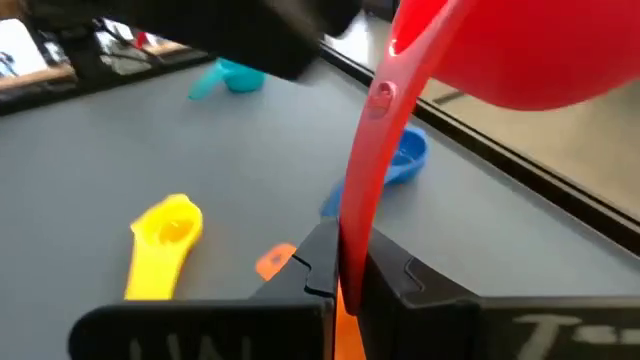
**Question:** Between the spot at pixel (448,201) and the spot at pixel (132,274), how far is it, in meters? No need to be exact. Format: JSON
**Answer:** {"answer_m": 0.28}

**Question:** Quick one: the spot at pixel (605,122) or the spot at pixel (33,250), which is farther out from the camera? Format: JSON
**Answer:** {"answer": "spot at pixel (605,122)"}

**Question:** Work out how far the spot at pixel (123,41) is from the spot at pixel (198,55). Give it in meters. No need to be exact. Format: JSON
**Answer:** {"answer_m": 0.15}

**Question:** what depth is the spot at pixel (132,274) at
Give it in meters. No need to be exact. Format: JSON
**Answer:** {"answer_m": 0.25}

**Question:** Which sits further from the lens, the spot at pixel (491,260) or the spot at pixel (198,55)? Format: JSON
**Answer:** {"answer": "spot at pixel (198,55)"}

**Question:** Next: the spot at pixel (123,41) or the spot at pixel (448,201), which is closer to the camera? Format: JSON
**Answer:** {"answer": "spot at pixel (448,201)"}

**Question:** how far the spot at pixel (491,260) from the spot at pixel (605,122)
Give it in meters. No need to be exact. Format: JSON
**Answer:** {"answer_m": 2.20}

